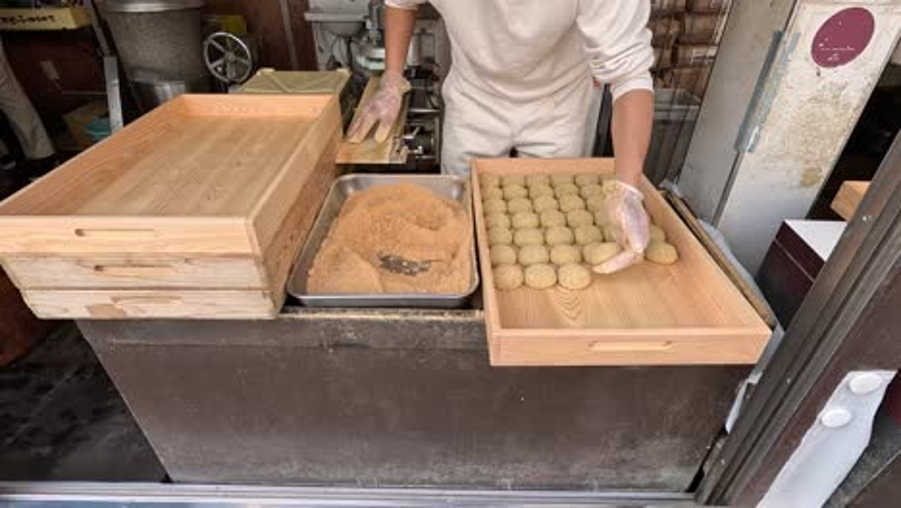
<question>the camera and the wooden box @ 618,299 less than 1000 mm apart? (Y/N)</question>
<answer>Y.</answer>
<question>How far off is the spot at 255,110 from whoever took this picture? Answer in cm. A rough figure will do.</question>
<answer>Approximately 107 cm.</answer>
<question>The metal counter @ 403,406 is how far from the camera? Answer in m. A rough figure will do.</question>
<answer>Approximately 0.93 m.</answer>
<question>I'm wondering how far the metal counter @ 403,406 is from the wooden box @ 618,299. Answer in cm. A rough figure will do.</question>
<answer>Approximately 38 cm.</answer>
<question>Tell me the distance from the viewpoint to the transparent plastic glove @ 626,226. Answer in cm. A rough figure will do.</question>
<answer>Approximately 84 cm.</answer>
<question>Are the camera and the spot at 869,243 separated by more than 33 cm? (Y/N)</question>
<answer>Y.</answer>
